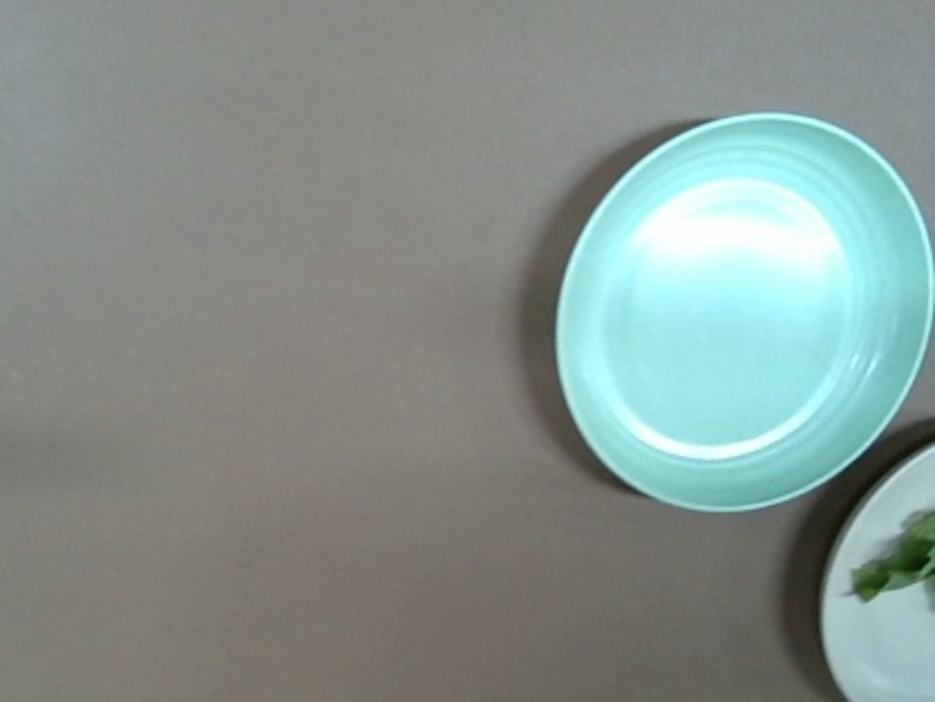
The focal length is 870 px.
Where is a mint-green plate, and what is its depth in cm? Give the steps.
Location: (750, 296)
Opposite edges: (745, 115), (745, 508)
Size in the image = 508 - 115 = 393 px
Physical size: about 19.7 cm
Distance from the camera = focal length * physical size / size in the image = 870 * 19.7 / 393 = 43.6 cm
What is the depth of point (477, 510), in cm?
46.5
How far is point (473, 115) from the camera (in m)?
0.409
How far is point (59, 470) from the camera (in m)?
0.429
